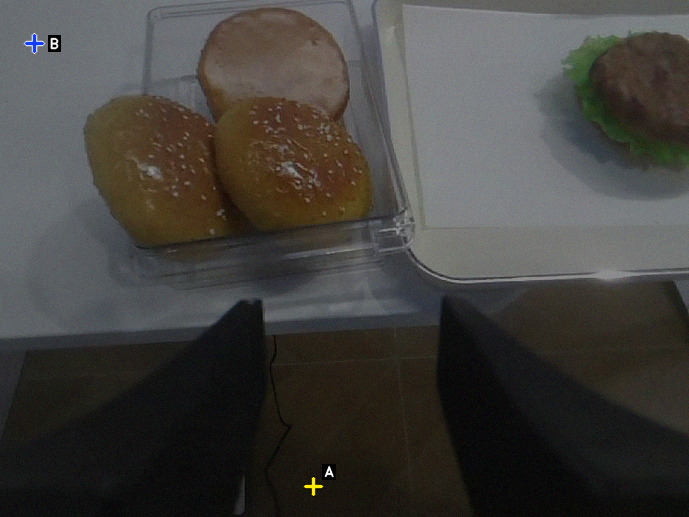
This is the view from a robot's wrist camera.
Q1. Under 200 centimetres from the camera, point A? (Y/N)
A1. Y

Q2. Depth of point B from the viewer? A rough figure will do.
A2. 39 centimetres.

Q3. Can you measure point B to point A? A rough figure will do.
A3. Around 82 centimetres, point to point.

